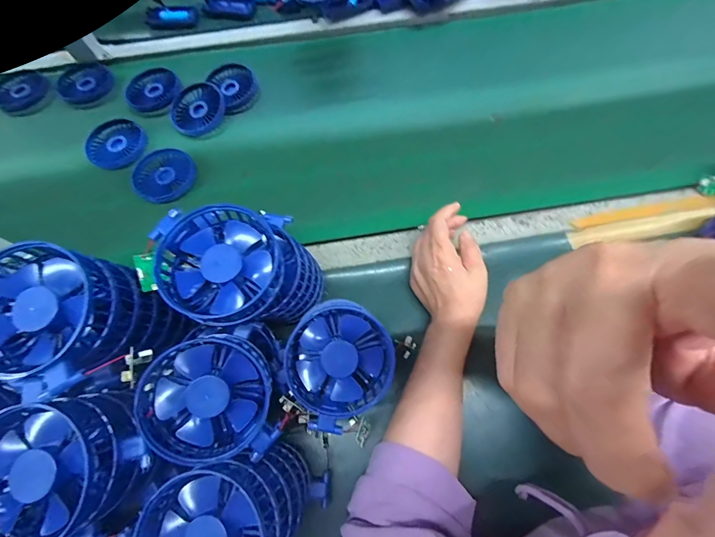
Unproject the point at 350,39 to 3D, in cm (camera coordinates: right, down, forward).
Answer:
(-1.2, -38.6, 57.7)

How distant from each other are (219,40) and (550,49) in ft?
1.82

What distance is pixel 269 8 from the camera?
0.59 meters

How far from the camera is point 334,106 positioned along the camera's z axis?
0.56 meters

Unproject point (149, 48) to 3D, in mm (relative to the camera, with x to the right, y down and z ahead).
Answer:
(-348, -367, 574)

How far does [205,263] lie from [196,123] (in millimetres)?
366

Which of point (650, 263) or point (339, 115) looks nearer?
point (650, 263)

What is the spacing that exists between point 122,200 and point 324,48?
0.44m

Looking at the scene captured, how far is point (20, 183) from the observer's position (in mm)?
508

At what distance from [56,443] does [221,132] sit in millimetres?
442

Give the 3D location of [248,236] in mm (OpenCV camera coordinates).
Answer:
(-93, -27, 291)

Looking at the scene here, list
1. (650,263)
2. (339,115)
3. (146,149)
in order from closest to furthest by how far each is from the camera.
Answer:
1. (650,263)
2. (146,149)
3. (339,115)

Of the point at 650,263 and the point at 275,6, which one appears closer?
the point at 650,263

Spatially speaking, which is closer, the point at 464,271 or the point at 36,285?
the point at 36,285

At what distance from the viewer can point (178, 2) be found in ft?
1.99

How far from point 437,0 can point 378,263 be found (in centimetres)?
48.4

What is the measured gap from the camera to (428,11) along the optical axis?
580 millimetres

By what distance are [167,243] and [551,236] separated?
432mm

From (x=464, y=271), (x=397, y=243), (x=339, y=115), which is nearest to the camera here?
(x=464, y=271)

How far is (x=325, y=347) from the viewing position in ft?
0.96

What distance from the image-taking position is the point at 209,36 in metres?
0.58

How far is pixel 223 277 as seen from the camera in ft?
0.85

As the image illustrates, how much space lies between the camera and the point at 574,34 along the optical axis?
57.0cm
